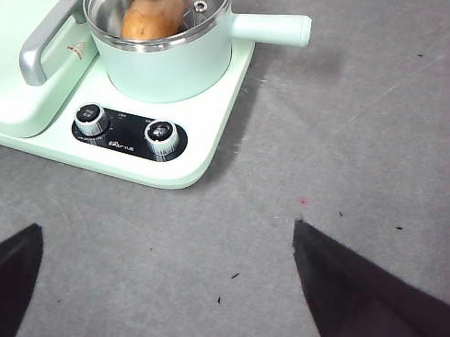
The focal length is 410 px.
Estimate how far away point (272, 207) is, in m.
0.431
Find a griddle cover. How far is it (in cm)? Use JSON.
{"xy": [0, 69], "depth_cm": 48.6}
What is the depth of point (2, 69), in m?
0.485
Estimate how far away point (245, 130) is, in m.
0.494
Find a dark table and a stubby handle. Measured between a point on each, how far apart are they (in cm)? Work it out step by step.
Dark table: pixel (363, 146), depth ≈ 45.7 cm
Stubby handle: pixel (271, 29), depth ≈ 42.4 cm
Gap in the image plane ≈ 16.2 cm
Depth gap = 45.7 - 42.4 = 3.3 cm
Straight-line distance = sqrt(gap in the image plane^2 + depth gap^2) = sqrt(16.2^2 + 3.3^2) = 16.5 cm
